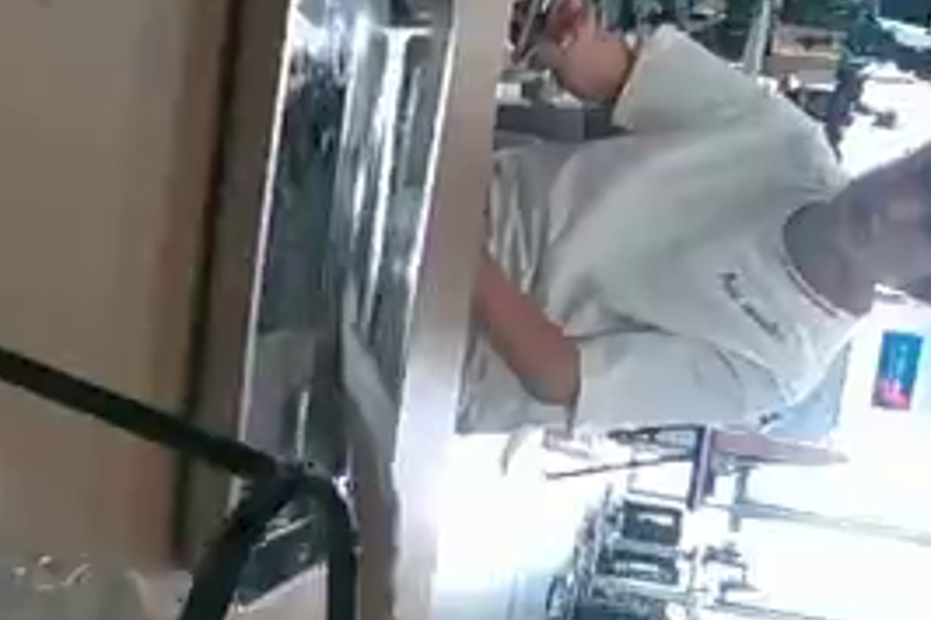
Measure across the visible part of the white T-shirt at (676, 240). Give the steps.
Actual span ≈ 37.9 cm
Endpoints: (540, 304), (835, 166)
Span in pixels = √((835 − 540)² + (304 − 166)²) = 326 px
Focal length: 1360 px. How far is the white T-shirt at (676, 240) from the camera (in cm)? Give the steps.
Distance from the camera = focal length × actual span / span in pixels = 1360 × 37.9 / 326 = 158.1 cm
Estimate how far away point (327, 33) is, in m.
0.532
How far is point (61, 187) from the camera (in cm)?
35.9
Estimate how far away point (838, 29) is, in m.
5.744
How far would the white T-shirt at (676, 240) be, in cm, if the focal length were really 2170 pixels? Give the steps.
Distance from the camera = focal length × actual span / span in pixels = 2170 × 37.9 / 326 = 252.3 cm
